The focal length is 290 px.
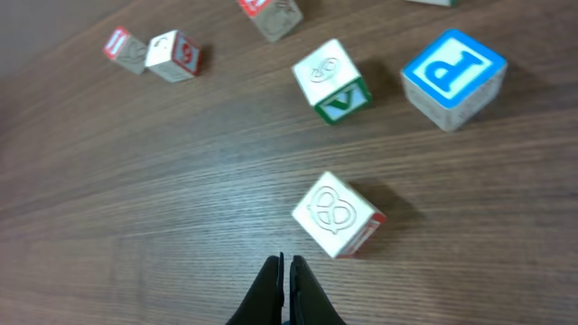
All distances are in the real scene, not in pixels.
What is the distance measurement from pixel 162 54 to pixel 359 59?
0.164 metres

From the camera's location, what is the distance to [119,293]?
9.35 inches

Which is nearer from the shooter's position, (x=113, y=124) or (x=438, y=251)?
(x=438, y=251)

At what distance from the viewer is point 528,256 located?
126mm

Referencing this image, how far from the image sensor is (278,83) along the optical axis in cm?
21.7

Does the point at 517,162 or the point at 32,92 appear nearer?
the point at 517,162

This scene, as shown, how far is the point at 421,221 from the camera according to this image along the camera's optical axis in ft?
0.487

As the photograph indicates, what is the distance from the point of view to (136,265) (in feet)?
0.775

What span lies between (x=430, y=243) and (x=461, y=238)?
0.014 meters

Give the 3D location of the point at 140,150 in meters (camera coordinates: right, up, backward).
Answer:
(-0.136, 0.011, -0.272)

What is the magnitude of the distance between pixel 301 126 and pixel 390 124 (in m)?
0.057

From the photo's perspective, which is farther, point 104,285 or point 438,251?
point 104,285

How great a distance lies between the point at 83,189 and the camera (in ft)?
0.988

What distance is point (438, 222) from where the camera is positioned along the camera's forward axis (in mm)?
145

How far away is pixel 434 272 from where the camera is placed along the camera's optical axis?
14.0cm

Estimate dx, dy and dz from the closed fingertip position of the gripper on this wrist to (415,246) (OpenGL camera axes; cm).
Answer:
(6.5, -0.7, -5.2)

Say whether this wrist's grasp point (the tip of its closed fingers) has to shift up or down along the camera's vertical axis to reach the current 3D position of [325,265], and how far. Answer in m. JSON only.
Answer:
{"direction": "down", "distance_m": 0.024}

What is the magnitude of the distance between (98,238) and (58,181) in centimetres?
11.8

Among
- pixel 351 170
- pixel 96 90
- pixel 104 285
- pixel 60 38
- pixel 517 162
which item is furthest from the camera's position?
pixel 60 38

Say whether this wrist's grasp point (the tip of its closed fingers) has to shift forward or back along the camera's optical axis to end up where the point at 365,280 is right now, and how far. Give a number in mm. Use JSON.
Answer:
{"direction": "forward", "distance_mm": 58}

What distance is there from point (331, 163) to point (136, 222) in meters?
0.178

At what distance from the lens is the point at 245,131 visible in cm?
21.8

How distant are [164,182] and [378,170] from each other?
17.3cm

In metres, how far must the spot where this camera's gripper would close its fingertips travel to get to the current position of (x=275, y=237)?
0.089

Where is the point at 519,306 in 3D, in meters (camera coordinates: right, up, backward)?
(0.099, -0.061, -0.123)

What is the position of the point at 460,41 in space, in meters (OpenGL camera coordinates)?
(0.078, 0.054, -0.131)

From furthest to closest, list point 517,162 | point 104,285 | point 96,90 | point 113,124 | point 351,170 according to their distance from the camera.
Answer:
point 96,90, point 113,124, point 104,285, point 351,170, point 517,162
